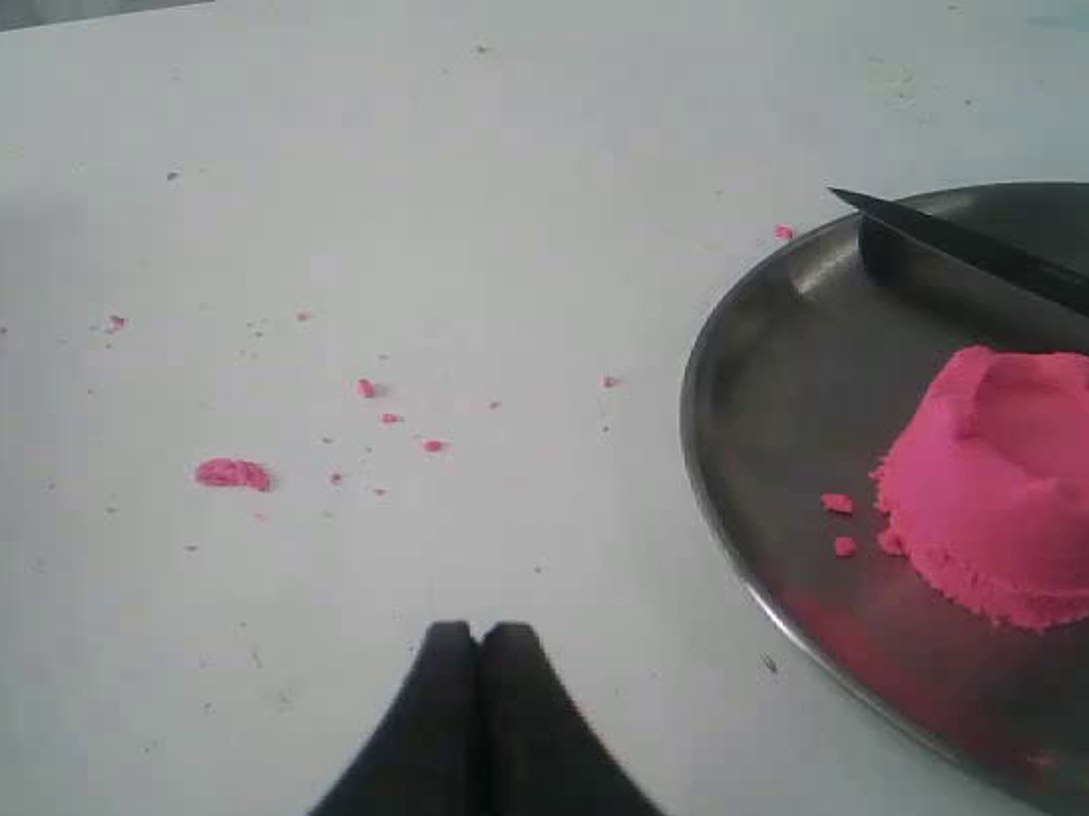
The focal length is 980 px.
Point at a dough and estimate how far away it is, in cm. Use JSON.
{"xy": [1006, 484], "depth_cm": 24.6}
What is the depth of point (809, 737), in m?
0.246
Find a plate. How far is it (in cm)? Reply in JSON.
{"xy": [739, 500], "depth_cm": 29.6}
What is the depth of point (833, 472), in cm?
30.3
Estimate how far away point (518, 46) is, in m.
0.547
